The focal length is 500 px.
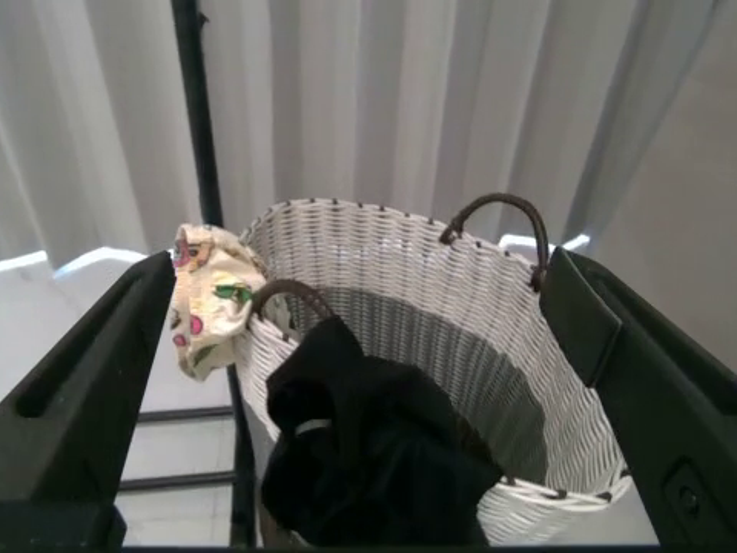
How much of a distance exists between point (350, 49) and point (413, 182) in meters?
0.39

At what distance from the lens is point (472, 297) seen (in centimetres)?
67.7

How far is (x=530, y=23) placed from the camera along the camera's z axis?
3.893ft

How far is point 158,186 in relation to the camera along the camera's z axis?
1.27m

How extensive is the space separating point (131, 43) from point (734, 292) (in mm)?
1344

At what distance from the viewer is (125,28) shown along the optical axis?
1.05 metres

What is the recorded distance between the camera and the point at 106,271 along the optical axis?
125.8 cm

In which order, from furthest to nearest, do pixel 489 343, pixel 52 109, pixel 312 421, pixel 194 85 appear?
1. pixel 52 109
2. pixel 489 343
3. pixel 194 85
4. pixel 312 421

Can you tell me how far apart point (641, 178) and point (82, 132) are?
137.0 cm

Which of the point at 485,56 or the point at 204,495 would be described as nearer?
the point at 204,495

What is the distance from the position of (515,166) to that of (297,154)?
0.60 meters

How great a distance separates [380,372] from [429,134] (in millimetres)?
1038

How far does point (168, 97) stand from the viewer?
114.9 cm

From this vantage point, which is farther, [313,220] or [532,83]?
[532,83]

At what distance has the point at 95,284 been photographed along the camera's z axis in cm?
120.4

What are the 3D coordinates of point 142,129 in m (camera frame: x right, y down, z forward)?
(-0.560, -0.363, 1.179)

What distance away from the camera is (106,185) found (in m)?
1.25

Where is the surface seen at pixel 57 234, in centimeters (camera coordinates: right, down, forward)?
(-84.4, -11.5, 127.2)

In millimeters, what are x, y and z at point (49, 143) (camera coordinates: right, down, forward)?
(-793, -331, 1162)

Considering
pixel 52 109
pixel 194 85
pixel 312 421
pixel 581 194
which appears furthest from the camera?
pixel 581 194

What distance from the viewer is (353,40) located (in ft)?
3.75

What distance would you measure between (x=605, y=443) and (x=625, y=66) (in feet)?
3.84

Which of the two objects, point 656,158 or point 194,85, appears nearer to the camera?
point 194,85
